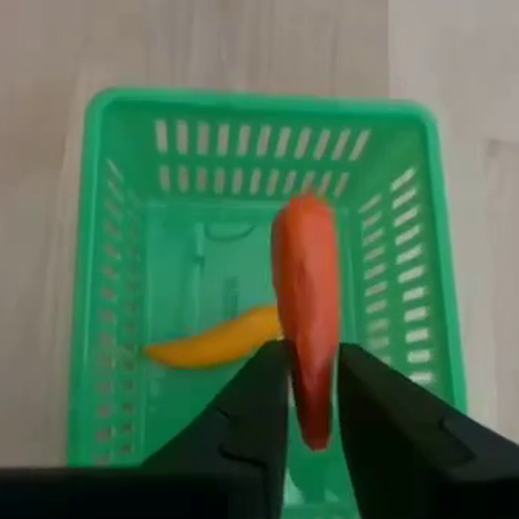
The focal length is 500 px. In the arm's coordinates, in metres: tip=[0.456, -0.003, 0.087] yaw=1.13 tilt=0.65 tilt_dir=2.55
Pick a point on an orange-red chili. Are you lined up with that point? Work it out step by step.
Orange-red chili: pixel (307, 330)
Going straight down, the gripper lands at: (317, 365)
Error right in the image ≈ -0.004 m
Error up in the image ≈ 0.006 m
Image right, in the arm's axes = (cos(yaw), sin(yaw)) = (cos(1.13), sin(1.13)) = (0.427, 0.904)
Image up, in the arm's axes = (-sin(yaw), cos(yaw)) = (-0.904, 0.427)
Move = error right × image right + error up × image up = -0.004 × (0.427, 0.904) + 0.006 × (-0.904, 0.427) = (-0.007, -0.001) m
Target = tip + move = (0.456, -0.003) + (-0.007, -0.001) = (0.449, -0.004) m
Length of the move = √((-0.007)² + (-0.001)²) = 0.007 m
Lined up (within 0.02 m)? 0.007 < 0.02, so yes
